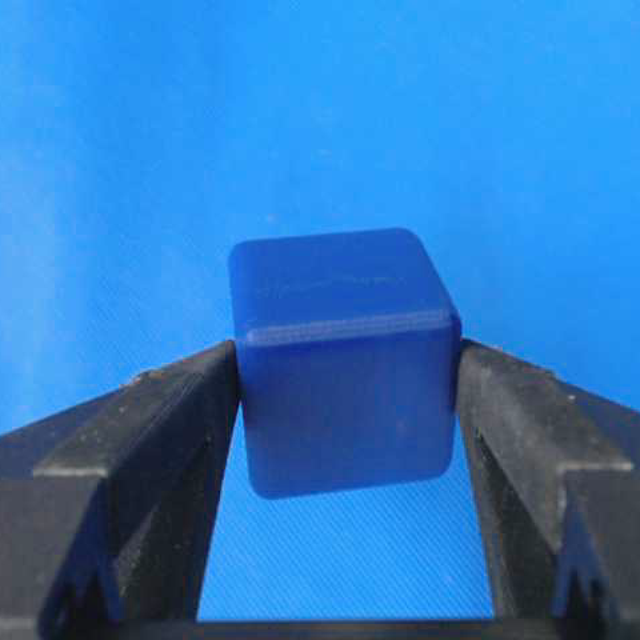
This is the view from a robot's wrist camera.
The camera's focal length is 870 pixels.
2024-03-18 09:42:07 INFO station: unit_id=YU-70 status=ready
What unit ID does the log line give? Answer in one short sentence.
The unit ID is YU-70.
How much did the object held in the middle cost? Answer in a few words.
Can't tell from the photo.
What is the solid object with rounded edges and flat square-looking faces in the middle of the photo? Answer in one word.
Cube
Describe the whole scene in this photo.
Two dark gripper fingers reach in from the lower corners and hold a single object between them. The object is a dark blue cube with rounded edges. Behind it is a plain, brighter blue surface that looks like fabric.
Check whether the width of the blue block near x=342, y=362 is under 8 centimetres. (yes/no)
Yes.
